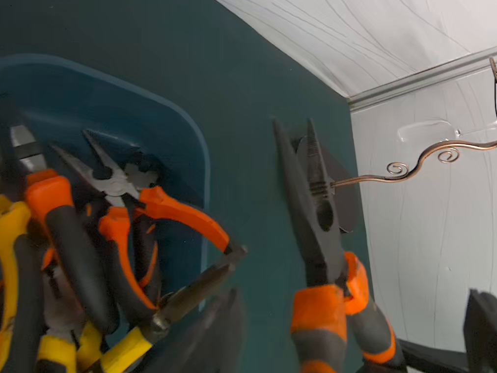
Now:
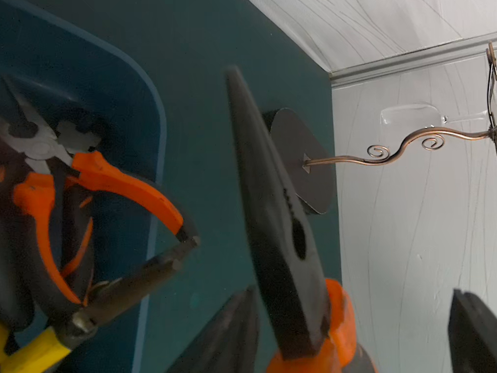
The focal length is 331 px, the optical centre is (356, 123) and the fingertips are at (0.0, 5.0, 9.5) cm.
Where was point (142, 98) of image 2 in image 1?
[189, 139]
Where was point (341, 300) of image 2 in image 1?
[355, 263]
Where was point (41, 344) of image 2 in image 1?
[129, 341]
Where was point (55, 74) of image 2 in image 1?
[121, 126]
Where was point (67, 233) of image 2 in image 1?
[139, 255]
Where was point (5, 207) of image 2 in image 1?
[94, 235]
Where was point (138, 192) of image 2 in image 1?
[191, 217]
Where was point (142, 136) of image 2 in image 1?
[190, 171]
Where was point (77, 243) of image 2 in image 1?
[147, 262]
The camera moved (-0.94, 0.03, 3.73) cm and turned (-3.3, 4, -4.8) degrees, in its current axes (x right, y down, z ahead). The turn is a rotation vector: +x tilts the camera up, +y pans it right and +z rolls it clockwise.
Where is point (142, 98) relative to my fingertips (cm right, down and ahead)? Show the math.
In image 1: (189, 139)
Lens distortion: small
With the camera's turn undone = (189, 139) rotated by (3.3, -4, 4.8) degrees = (159, 105)
Parallax in x = 159 - 142 = 17 px
Pixels from centre = 159 - 356 = -197 px
Depth = (focal length * move right - pixels from centre * move ahead) / parallax = (331 * (-0.94) - (-197) * 3.73) / 17 = (-311.14 - (-734.81)) / 17 = 423.67 / 17 = 24.9 cm
Right of the camera = (x - centre x) * depth / focal length = (142 - 356) * 24.9 / 331 = -16.1 cm
Down from the camera = (y - centre y) * depth / focal length = (98 - 123) * 24.9 / 331 = -1.9 cm
From the fingertips = (right, down, depth) - fingertips = (-16.1, -1.9, 24.9) - (0.0, 5.0, 9.5) = (-16.1, -6.9, 15.4) cm
Is that point where the fingertips would close? no
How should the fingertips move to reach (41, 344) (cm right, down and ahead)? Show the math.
In image 1: (129, 341)
Lens distortion: small
With the camera's turn undone = (129, 341) rotated by (3.3, -4, 4.8) degrees = (85, 305)
Parallax in x = 85 - 41 = 44 px
Pixels from centre = 85 - 356 = -271 px
Depth = (focal length * move right - pixels from centre * move ahead) / parallax = (331 * (-0.94) - (-271) * 3.73) / 44 = (-311.14 - (-1010.83)) / 44 = 699.69 / 44 = 15.9 cm
Right of the camera ~ -15.2 cm
Down from the camera ~ 10.0 cm
From the fingertips = (right, down, depth) - fingertips = (-15.2, 10.0, 15.9) - (0.0, 5.0, 9.5) = (-15.2, 5.0, 6.4) cm
Is that point where the fingertips would close? no
